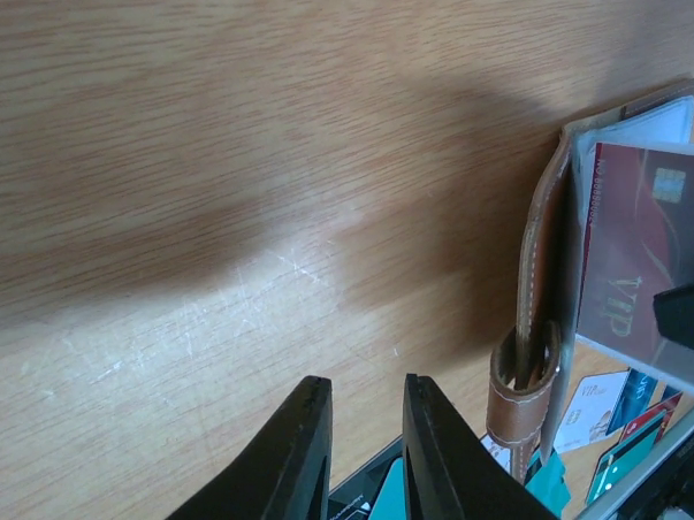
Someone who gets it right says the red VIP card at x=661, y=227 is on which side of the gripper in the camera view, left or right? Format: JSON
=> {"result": "right"}
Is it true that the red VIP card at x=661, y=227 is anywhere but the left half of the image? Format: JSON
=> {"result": "yes"}
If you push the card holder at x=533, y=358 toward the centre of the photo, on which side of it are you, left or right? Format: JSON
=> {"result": "right"}
